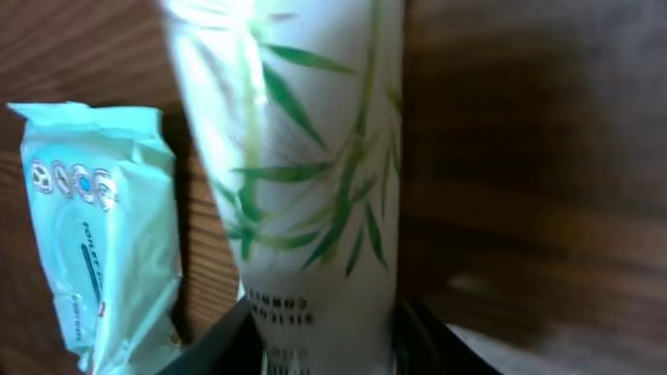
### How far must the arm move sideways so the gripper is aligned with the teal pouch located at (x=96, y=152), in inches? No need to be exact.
3 in left or so.

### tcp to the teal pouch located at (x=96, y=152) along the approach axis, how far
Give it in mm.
36 mm forward.

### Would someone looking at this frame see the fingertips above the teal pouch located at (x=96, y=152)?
No.

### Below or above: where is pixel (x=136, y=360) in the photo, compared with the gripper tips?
In the photo, pixel (x=136, y=360) is below the gripper tips.

